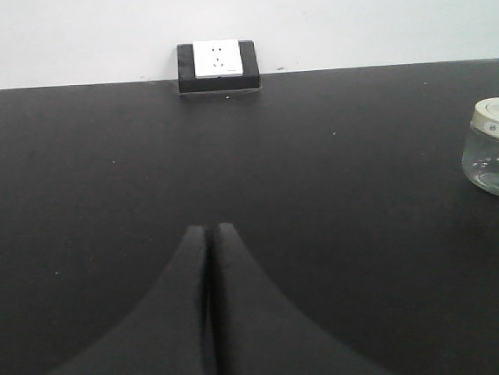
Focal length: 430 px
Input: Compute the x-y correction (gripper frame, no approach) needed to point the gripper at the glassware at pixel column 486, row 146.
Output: Right 10.5 in / down 3.2 in.
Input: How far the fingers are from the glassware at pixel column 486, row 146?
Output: ~15.6 in.
